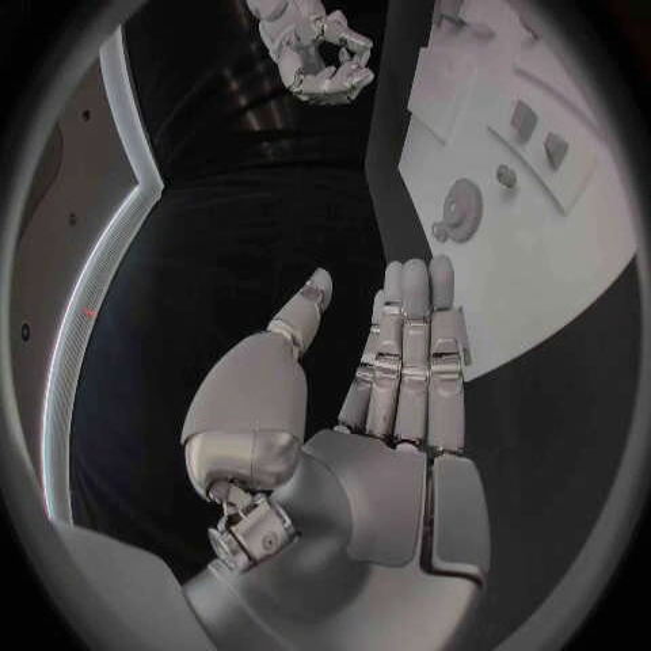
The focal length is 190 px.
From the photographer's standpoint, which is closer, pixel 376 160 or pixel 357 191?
pixel 376 160

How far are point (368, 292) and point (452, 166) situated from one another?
0.69m

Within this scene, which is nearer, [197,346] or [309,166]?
[197,346]

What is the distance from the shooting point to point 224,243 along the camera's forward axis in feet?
3.03

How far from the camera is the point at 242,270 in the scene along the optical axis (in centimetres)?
86.5

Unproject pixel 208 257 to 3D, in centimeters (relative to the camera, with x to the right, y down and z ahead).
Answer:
(-67.5, -31.2, 89.1)

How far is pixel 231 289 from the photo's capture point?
2.714 ft

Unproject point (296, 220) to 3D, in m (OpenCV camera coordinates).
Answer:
(-0.181, -0.486, 0.989)

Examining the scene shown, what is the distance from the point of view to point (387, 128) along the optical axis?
0.38 metres

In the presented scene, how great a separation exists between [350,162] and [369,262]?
2.477 ft

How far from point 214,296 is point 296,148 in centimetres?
101.8

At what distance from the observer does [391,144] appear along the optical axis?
369 millimetres

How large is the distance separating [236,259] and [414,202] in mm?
879

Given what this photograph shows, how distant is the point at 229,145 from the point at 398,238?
57.63 inches

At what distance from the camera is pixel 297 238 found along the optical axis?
945mm

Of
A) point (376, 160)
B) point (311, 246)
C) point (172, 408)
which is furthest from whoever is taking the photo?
point (311, 246)

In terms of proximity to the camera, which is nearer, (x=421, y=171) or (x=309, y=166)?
(x=421, y=171)

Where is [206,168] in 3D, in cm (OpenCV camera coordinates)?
(-101.2, -105.5, 114.2)

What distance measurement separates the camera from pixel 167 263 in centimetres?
87.3

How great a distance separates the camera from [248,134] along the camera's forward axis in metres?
1.00

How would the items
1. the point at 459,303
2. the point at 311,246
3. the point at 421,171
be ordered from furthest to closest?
the point at 311,246 > the point at 421,171 > the point at 459,303

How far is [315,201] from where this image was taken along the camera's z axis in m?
1.05

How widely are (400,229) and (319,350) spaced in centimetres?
49.7
